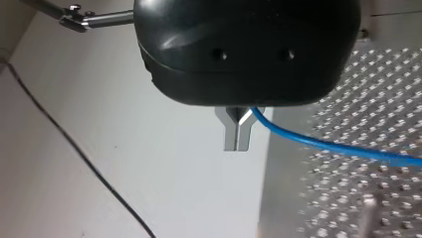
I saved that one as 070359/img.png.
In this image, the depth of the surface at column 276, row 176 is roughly 0.38 meters.
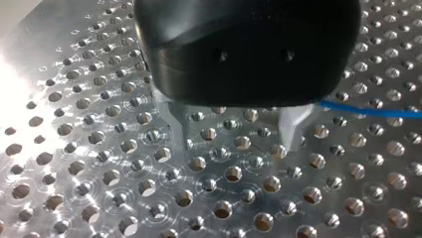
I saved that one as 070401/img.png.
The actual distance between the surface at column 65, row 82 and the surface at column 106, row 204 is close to 0.09 meters.
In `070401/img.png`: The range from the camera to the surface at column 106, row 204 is 0.15 meters.
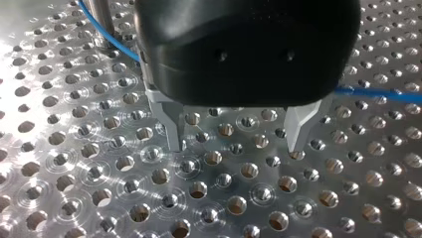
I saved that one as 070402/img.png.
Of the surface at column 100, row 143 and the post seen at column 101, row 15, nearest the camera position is the surface at column 100, row 143.
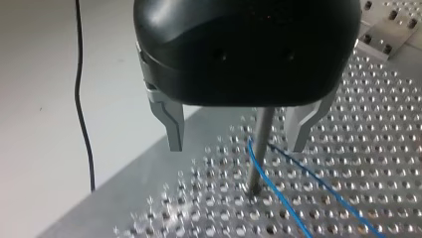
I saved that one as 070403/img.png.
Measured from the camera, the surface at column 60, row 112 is 0.38 meters away.
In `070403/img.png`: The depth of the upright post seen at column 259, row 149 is 0.24 meters.
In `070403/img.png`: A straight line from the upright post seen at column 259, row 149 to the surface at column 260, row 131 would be 0.02 meters long.
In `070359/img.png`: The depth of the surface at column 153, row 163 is 0.47 meters.
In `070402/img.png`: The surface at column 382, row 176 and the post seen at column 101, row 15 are 0.19 meters apart.
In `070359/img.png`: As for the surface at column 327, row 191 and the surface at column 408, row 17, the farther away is the surface at column 408, row 17.
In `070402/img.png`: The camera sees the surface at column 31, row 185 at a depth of 0.14 meters.
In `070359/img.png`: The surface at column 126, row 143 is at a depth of 0.51 meters.
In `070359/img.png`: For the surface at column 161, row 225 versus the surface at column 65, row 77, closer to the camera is the surface at column 161, row 225.
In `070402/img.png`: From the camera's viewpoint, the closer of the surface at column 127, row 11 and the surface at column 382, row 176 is the surface at column 382, row 176.
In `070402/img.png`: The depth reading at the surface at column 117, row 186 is 0.15 meters.
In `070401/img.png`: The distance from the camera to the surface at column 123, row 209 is 0.15 meters.
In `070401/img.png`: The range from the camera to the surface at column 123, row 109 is 0.18 meters.
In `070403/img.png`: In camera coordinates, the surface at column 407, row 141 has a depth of 0.34 meters.
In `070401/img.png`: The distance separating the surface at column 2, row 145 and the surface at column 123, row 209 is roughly 0.08 meters.
